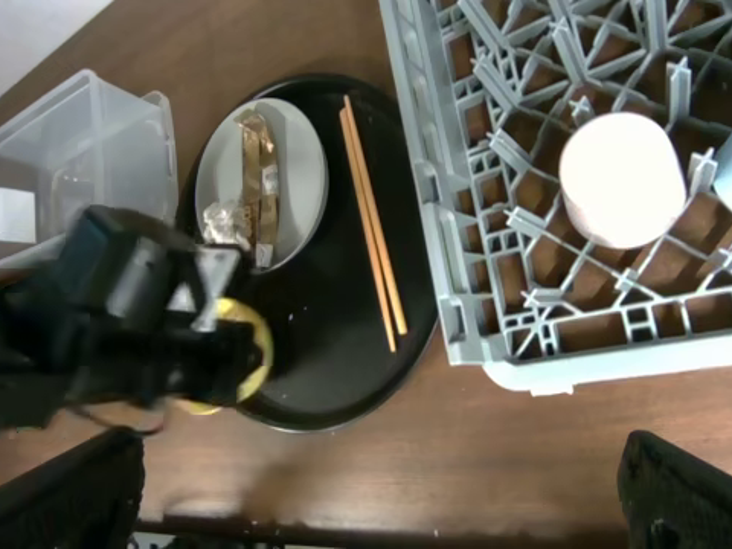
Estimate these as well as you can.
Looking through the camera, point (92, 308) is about 11.1 inches away.
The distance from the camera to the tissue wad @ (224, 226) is 21.0 inches.
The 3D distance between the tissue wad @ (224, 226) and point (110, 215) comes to 9.6 inches.
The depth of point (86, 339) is 11.2 inches.
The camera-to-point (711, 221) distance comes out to 13.0 inches.
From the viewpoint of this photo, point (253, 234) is 20.4 inches away.
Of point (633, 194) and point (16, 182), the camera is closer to point (633, 194).
